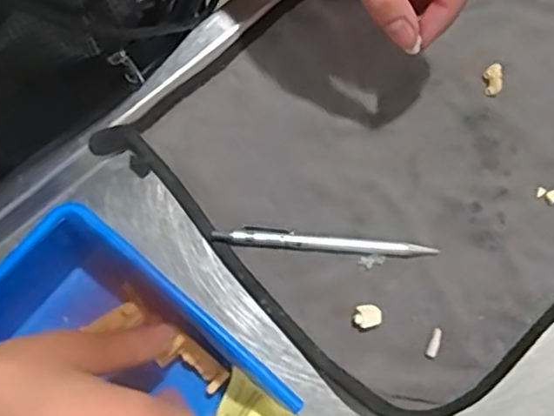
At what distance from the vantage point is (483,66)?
1.400 ft

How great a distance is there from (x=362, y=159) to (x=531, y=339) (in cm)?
15.0

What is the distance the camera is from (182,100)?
425 mm

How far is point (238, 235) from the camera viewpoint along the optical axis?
40.3 cm

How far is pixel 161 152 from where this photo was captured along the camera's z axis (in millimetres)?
419

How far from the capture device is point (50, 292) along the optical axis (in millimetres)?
385

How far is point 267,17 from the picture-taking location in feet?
1.437

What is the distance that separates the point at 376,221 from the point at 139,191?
0.493 feet

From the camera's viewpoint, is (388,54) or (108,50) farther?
(388,54)

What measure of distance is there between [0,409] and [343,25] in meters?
0.309

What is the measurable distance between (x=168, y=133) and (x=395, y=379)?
0.677 ft

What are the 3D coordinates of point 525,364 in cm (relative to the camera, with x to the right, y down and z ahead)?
(15.0, 9.4, 39.7)

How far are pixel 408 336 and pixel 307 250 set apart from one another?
0.079 m

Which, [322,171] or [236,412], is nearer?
[236,412]

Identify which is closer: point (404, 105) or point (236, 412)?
point (236, 412)

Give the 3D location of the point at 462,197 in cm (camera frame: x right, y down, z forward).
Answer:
(11.5, -0.6, 41.1)

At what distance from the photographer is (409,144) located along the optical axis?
1.376 ft

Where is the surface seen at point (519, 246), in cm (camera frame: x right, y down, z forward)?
(14.9, 2.4, 40.4)

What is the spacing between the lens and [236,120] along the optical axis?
42.1 cm

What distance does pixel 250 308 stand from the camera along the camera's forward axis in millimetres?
402

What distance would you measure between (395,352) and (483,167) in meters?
0.129
